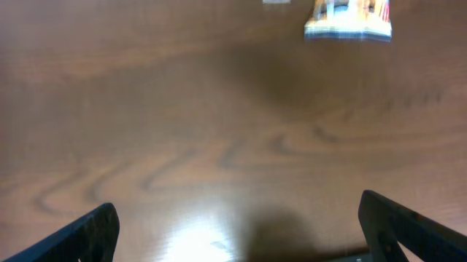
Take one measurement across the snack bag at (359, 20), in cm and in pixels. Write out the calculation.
Actual size ≈ 13.5 cm
Edges: (309, 20), (389, 20)
Size in the image = 389 − 309 = 80 px
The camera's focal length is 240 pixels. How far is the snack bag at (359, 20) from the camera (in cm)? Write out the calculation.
Depth = focal length × actual size ÷ size in the image = 240 × 13.5 ÷ 80 = 40.5 cm
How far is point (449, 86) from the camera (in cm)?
40.2
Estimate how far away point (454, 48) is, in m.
0.41
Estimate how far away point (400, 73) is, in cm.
41.1
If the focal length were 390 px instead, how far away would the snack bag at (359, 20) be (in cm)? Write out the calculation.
Depth = focal length × actual size ÷ size in the image = 390 × 13.5 ÷ 80 = 65.8 cm
